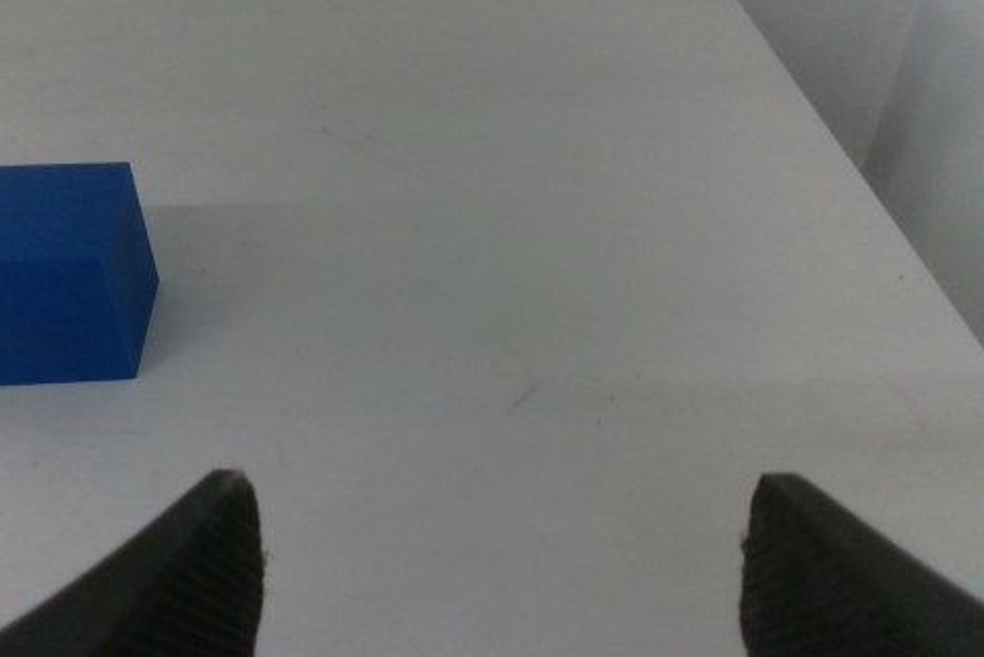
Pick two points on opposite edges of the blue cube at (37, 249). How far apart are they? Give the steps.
Real size ≈ 6.9 cm
Edge pixels: (33, 166), (45, 381)
Size in the image = sqrt((45 - 33)^2 + (381 - 166)^2) = 215 px
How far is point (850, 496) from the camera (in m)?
0.273
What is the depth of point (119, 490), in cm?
27.1
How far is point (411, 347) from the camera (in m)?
0.319
